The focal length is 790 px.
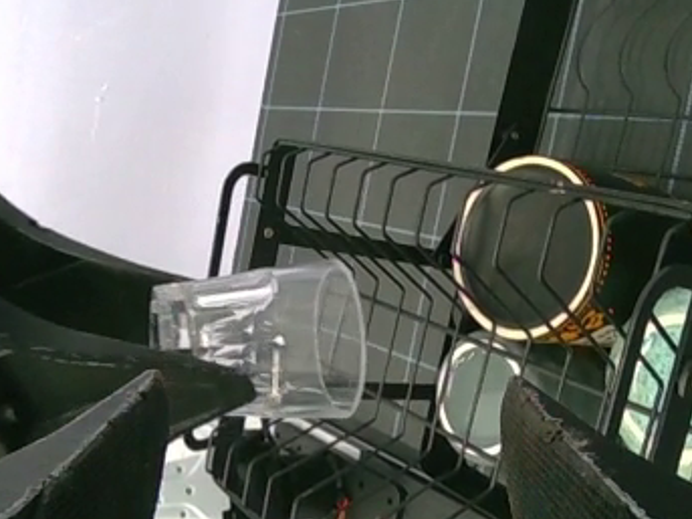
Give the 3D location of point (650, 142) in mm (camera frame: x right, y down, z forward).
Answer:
(206, -79, 536)

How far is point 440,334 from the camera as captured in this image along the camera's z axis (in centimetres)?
67.0

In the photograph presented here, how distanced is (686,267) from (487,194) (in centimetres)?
22.9

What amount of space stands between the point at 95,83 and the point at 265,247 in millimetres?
505

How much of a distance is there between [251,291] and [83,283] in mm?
60

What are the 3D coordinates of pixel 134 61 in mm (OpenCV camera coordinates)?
(-236, -220, 887)

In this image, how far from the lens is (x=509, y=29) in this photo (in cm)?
64.6

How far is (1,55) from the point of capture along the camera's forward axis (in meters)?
0.806

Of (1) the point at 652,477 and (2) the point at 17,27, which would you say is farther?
(2) the point at 17,27

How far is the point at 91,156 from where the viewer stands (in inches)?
34.50

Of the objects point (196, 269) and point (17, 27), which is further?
point (196, 269)

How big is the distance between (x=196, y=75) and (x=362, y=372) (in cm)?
71.7

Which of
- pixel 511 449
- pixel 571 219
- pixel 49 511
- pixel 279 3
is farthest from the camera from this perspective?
pixel 279 3

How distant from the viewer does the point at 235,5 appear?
0.946 metres

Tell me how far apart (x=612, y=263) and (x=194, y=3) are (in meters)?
0.669

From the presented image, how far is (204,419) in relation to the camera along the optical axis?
267mm

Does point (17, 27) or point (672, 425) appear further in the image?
point (17, 27)

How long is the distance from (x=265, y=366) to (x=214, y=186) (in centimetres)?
71.3

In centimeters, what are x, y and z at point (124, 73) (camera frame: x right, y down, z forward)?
(-24.6, -20.5, 88.2)

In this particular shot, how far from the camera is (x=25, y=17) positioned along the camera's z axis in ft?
2.671

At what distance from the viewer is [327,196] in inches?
31.34

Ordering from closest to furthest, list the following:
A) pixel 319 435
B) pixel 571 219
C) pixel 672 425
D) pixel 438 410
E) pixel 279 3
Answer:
1. pixel 672 425
2. pixel 571 219
3. pixel 438 410
4. pixel 319 435
5. pixel 279 3

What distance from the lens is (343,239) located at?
0.483 m
